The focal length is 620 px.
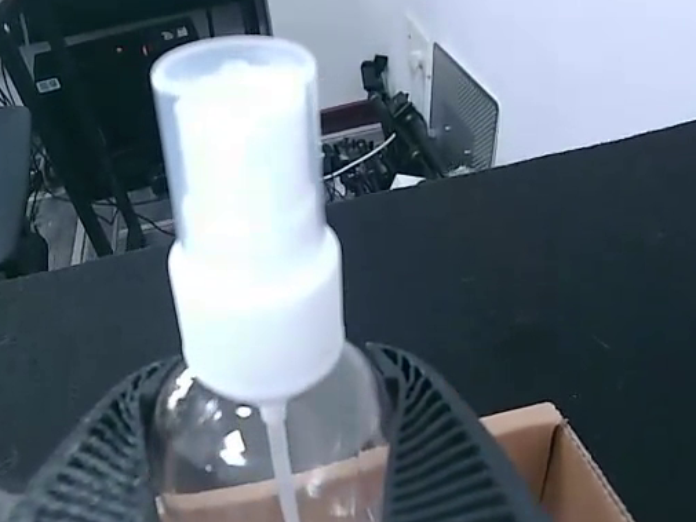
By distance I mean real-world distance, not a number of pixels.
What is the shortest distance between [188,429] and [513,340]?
0.507 feet

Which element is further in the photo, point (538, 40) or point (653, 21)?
point (538, 40)

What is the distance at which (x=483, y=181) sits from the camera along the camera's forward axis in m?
0.295

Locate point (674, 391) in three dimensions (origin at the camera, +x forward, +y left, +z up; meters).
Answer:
(0.213, -0.107, -0.043)

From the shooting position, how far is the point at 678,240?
0.857 feet

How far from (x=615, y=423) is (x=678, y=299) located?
0.205ft

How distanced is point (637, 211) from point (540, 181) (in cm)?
4.2

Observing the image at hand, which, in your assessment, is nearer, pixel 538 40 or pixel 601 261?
pixel 601 261

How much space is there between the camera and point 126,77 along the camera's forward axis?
1257 millimetres

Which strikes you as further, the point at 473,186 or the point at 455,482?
the point at 473,186

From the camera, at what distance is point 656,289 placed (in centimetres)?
24.4

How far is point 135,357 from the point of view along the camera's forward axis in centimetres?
23.5

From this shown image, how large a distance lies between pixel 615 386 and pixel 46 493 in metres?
0.185

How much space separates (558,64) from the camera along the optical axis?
0.855 m

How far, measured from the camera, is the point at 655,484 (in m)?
0.192

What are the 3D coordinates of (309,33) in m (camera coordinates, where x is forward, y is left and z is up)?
(1.710, 0.106, 0.616)

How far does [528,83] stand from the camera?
955mm
